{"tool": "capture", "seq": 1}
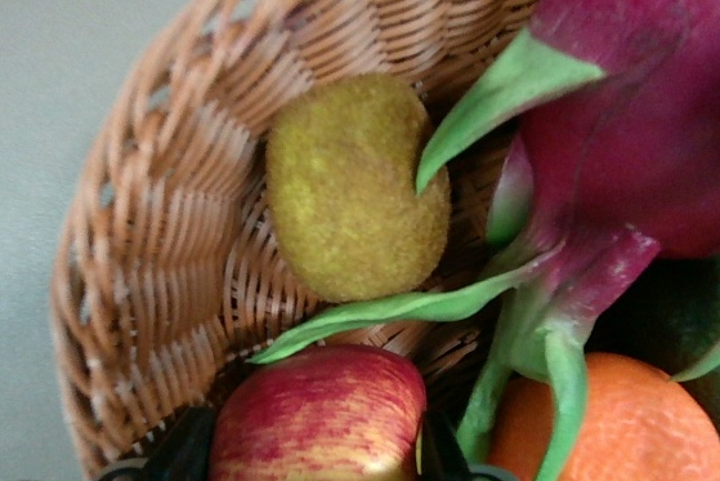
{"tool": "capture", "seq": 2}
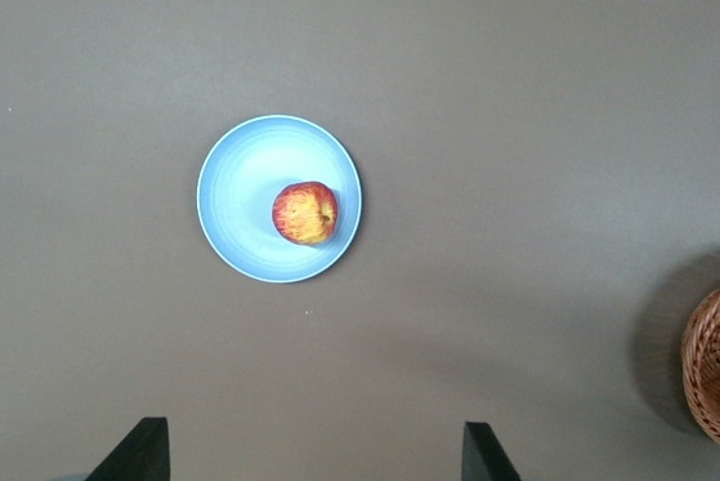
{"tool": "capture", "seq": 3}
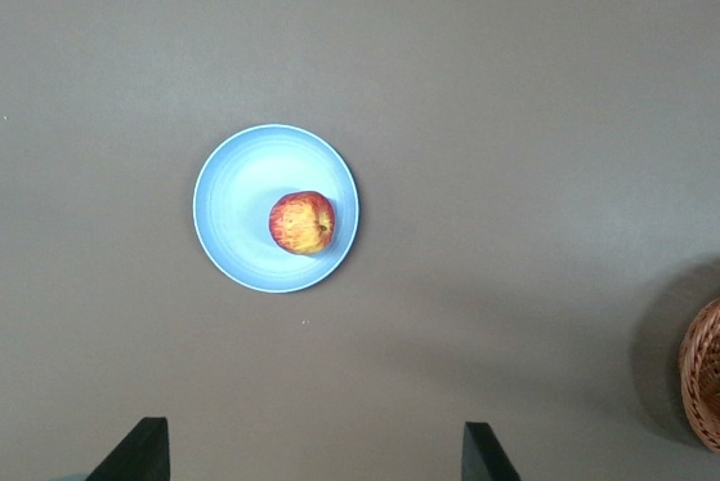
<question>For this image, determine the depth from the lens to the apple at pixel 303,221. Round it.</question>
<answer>Approx. 55 cm</answer>
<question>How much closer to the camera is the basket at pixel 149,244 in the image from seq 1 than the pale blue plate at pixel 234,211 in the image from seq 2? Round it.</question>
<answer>48 cm</answer>
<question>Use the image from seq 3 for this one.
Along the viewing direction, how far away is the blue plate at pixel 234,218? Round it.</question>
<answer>Approx. 62 cm</answer>
